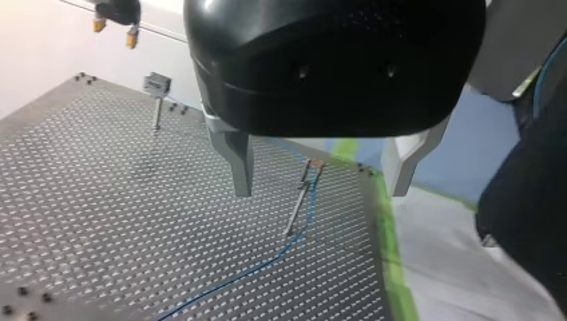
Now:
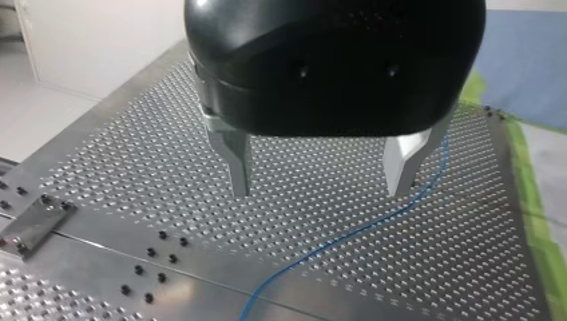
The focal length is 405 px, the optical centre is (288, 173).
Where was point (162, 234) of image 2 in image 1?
[22, 290]
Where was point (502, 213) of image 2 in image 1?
[365, 260]
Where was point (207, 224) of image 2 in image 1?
[76, 277]
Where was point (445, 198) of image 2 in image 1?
[318, 247]
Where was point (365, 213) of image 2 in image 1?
[244, 262]
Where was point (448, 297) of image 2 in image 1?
out of view
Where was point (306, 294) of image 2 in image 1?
out of view
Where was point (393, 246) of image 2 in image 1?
[267, 294]
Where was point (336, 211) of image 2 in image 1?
[216, 261]
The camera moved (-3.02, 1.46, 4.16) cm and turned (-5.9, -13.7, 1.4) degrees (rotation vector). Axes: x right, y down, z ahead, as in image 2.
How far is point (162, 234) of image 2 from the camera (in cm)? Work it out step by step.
Match in image 1: (22, 290)
Lens distortion: small
Corrected for the turn = (22, 290) rotated by (5.9, 13.7, -1.4) degrees = (150, 240)
Disparity in x = 150 - 162 = -12 px
Pixels from centre = 150 - 288 = -138 px
Depth = (focal length · move right - pixels from centre · move ahead) / disparity = (405 · (-3.02) - (-138) · 4.16) / (-12) = (-1223.1 - (-574.08)) / (-12) = -649.02 / (-12) = 54.1 cm
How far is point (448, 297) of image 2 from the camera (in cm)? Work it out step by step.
Match in image 1: out of view, so can't triangulate
Depth ≈ 54.4 cm
